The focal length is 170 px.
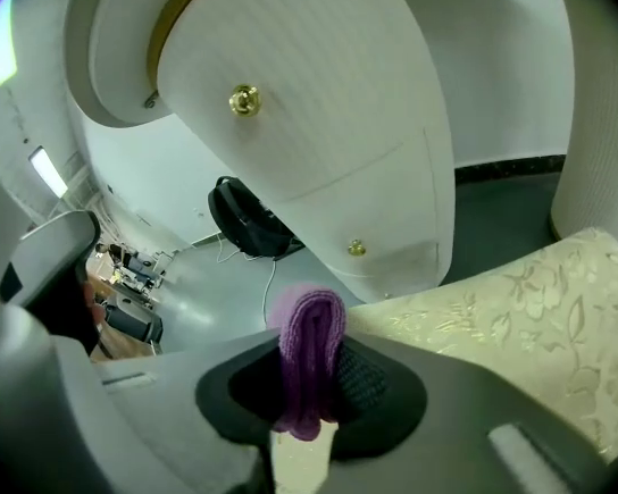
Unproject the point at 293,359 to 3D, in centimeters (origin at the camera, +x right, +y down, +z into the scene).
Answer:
(-0.8, 5.9, 8.0)

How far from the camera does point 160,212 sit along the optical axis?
1790mm

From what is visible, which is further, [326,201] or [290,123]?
[326,201]

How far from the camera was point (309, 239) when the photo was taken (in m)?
0.30

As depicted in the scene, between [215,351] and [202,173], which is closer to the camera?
[215,351]

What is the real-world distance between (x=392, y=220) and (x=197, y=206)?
1656mm

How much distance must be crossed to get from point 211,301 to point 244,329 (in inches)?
21.36

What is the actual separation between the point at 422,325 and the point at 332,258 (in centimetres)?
22.4

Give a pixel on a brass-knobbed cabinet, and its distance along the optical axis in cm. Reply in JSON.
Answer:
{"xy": [247, 99], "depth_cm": 10.2}

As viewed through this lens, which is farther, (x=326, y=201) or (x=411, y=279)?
(x=411, y=279)

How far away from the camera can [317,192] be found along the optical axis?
19.0cm

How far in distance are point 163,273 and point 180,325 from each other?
2.65 metres

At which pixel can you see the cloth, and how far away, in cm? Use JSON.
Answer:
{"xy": [308, 354], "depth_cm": 8.6}

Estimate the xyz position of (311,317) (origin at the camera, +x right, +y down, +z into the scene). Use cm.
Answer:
(0.1, 3.8, 8.8)

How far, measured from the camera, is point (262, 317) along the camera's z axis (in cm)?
81.4

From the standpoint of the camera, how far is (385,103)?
0.12 metres

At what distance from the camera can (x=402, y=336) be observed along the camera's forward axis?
10.2 centimetres

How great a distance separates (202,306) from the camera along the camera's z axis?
124.0 cm

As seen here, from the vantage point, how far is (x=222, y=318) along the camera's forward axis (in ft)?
3.27

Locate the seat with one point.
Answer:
(518, 317)
